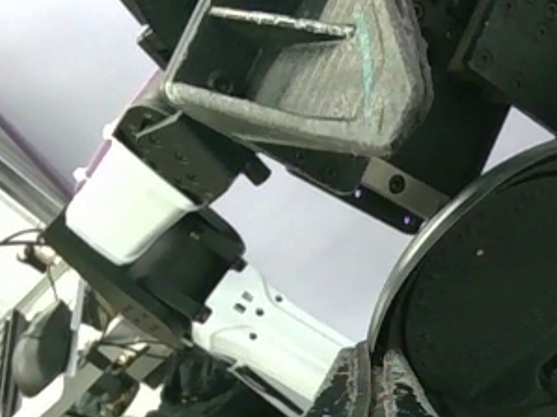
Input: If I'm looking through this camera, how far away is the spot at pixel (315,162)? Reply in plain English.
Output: 9.0 in or so.
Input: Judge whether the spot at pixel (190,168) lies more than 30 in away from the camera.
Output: No.
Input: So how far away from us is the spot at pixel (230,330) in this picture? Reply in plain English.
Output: Roughly 22.8 in.
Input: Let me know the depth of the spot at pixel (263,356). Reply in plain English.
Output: It's 22.9 in away.
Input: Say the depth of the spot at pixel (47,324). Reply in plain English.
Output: 31.3 in.
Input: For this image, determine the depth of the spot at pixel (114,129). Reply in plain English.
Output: Approximately 16.1 in.
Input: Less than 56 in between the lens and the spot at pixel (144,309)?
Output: Yes.
